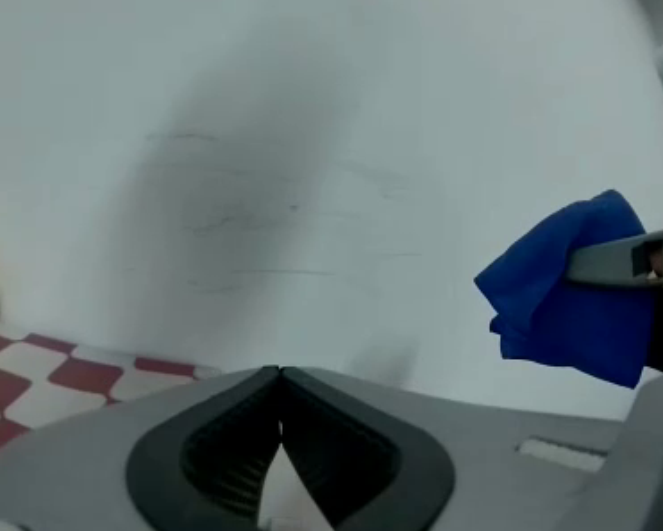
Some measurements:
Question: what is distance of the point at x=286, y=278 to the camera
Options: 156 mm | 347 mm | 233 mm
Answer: 347 mm

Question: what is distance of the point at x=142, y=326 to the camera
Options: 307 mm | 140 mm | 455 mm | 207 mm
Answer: 307 mm

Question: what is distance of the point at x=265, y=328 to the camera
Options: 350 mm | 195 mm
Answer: 350 mm

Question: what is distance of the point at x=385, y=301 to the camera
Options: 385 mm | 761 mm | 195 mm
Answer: 385 mm

